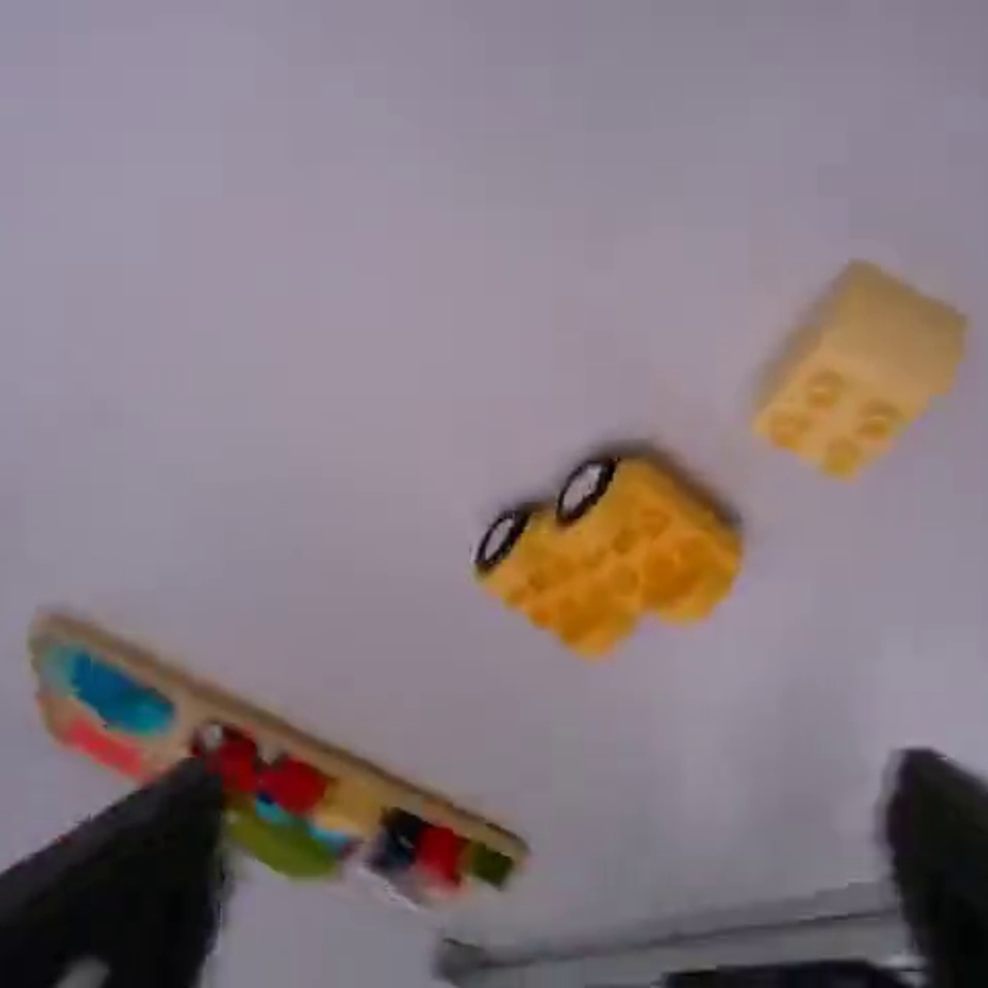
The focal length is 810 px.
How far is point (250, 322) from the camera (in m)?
0.27
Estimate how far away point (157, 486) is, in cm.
35.7
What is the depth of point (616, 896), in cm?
60.7
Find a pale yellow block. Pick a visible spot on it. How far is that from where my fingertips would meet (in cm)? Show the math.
Where the fingertips would meet: pixel (560, 799), depth ≈ 9.5 cm
Pale yellow block: pixel (877, 348), depth ≈ 18.9 cm
Forward = object depth - fingertip depth = 18.9 - 9.5 = 9.4 cm
Right of the fingertips ≈ 7.5 cm
Down from the fingertips ≈ -7.1 cm
Straight-line distance = √(forward² + right² + down²) = √(9.4² + 7.5² + (-7.1)²) = 14.0 cm
